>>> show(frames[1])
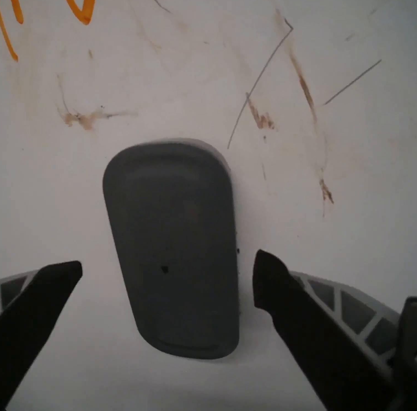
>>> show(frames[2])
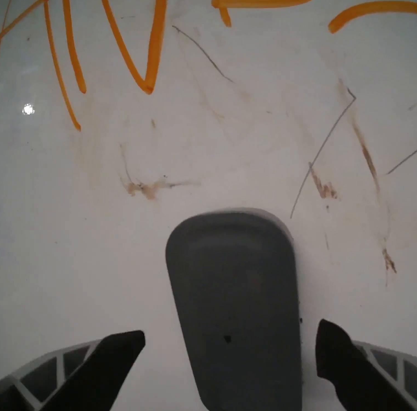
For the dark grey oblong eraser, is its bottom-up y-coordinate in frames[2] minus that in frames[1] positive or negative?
Negative.
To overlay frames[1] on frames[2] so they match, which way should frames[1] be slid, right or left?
Right.
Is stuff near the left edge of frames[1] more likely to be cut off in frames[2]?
No.
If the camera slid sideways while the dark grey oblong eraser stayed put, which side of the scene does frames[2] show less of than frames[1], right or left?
Right.
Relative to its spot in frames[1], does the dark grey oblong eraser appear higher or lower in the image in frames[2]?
Lower.
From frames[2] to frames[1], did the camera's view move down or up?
Down.
